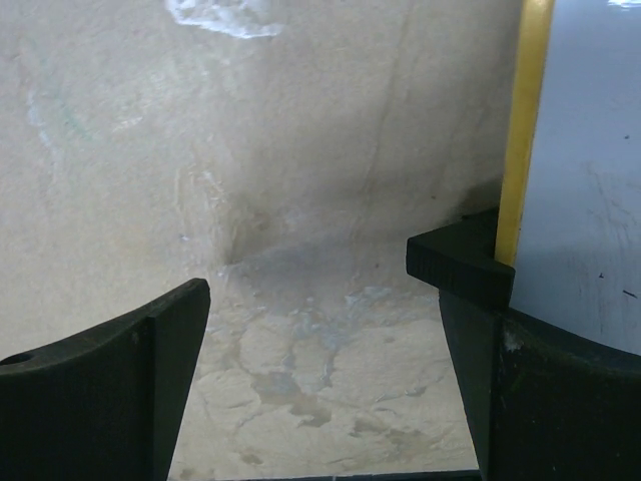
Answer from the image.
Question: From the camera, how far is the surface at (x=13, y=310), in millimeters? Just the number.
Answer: 191

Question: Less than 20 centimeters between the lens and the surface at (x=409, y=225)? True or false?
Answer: true

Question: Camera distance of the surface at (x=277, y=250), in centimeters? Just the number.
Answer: 15.2

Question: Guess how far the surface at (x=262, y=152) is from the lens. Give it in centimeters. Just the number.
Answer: 13.2

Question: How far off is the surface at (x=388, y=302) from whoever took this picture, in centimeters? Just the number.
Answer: 15.9

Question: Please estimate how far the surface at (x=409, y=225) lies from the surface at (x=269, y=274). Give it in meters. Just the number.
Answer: 0.059

